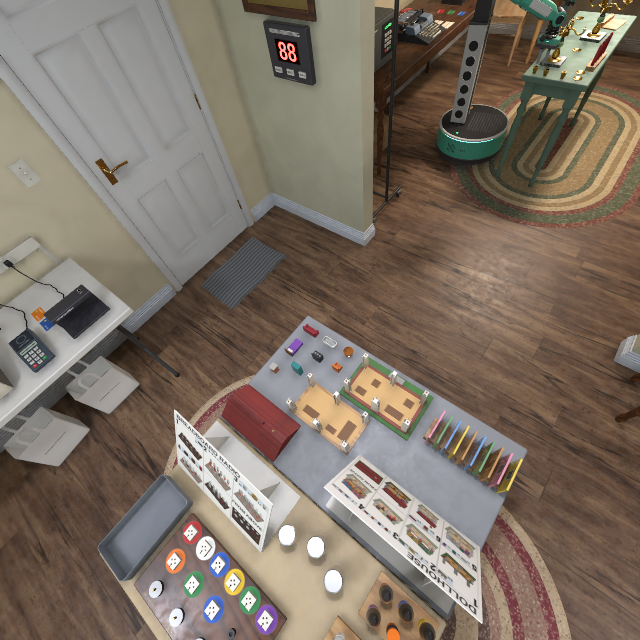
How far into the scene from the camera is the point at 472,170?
9.836 feet

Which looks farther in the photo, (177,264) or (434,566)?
(177,264)

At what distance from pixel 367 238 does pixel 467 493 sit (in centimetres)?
201.6

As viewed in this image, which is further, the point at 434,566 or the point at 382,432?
the point at 382,432

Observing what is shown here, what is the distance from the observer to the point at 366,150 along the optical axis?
6.758 feet

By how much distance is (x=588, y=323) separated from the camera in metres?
2.119

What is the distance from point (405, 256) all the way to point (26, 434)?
8.965 feet

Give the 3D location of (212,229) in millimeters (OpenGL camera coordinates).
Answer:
(-866, 729, -2683)

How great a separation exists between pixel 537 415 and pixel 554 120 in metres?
2.998

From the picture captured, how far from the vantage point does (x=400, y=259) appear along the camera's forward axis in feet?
8.457

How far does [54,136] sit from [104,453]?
70.34 inches

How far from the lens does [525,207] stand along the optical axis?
2.689m

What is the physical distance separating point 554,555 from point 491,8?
332.0cm

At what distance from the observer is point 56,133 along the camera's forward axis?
5.328 feet

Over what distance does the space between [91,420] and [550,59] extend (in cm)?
391.1

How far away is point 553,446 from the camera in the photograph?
5.861ft

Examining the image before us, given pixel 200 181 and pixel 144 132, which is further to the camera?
pixel 200 181

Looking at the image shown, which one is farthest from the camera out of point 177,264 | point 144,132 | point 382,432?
point 177,264

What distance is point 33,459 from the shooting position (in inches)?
74.85

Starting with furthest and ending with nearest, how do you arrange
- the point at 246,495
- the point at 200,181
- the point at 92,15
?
the point at 200,181, the point at 92,15, the point at 246,495

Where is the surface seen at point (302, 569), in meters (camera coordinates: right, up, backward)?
(-0.052, -0.746, -0.995)

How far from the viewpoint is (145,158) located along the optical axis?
6.658 feet

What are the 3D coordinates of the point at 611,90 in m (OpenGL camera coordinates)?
(2.933, 2.309, -3.350)
